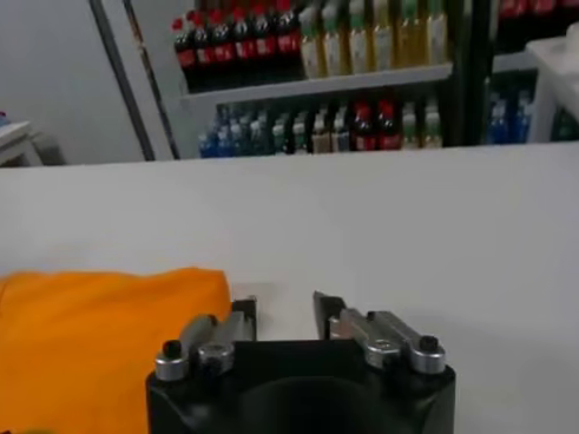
**How far away from the viewer does the spot at (519,278) sit? I need it in inches.**
Estimated at 12.3 inches.

**Distance of the spot at (243,50) from the lens? I need it in inches.**
It's 48.3 inches away.

**Find the distance between the spot at (228,28) and the camera. I need it in inches.**
48.2 inches from the camera.

**Judging from the image, how far is the spot at (70,159) from the spot at (416,243)? I need it in inches.**
100.1 inches or so.

**Is the spot at (571,247) or is the spot at (71,281) the farther one from the camera?**
The spot at (71,281) is the farther one.

**The spot at (70,159) farther than the spot at (416,243) by? I need it in inches.**
The spot at (70,159) is farther by 79.7 inches.

